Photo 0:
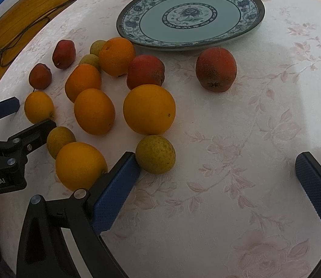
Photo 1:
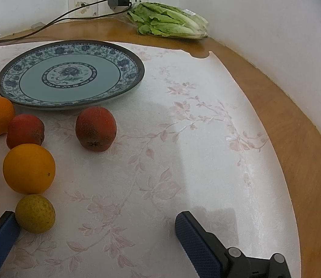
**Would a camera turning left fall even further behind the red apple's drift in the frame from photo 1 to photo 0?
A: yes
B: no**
A

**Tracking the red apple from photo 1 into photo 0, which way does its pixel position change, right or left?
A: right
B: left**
A

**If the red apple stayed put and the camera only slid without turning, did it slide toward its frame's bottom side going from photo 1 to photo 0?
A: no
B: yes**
B

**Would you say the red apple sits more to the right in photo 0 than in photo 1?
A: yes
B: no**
A

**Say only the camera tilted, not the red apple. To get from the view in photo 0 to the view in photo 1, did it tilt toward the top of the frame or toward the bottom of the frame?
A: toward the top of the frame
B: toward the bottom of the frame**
A

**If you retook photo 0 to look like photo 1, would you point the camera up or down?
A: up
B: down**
A

